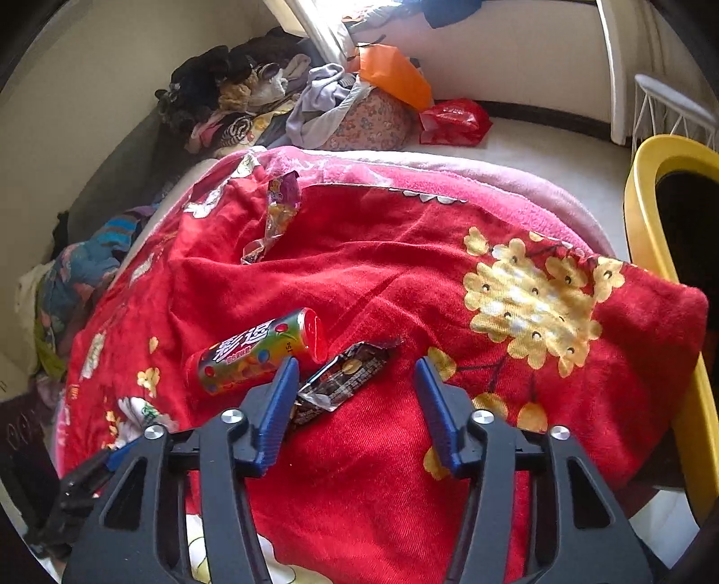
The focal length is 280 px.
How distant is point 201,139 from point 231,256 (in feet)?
5.125

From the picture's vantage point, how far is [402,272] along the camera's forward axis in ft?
0.491

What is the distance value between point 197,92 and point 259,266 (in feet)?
5.437

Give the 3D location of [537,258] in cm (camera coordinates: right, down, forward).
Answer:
(8.9, -1.8, 11.6)

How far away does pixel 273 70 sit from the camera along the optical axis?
1.131 meters

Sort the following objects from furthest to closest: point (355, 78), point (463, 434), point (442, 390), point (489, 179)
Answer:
point (355, 78)
point (489, 179)
point (442, 390)
point (463, 434)

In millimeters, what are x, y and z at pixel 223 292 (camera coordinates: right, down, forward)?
(-97, -2, 181)

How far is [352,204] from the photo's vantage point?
198mm

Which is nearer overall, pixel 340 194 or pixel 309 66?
pixel 340 194

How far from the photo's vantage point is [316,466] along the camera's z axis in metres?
0.100

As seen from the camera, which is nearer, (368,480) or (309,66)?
(368,480)

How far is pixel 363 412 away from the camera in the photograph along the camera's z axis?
0.349 ft

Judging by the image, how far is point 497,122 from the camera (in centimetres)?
104.8

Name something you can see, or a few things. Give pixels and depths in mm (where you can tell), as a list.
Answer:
- candy tube (261, 351): 127 mm
- yellow bin (647, 225)
- dark wrapper (342, 382): 113 mm

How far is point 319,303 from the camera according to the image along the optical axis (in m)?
0.156

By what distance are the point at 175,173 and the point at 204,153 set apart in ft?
1.282

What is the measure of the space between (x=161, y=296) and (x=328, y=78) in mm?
1319

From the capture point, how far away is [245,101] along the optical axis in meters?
1.172
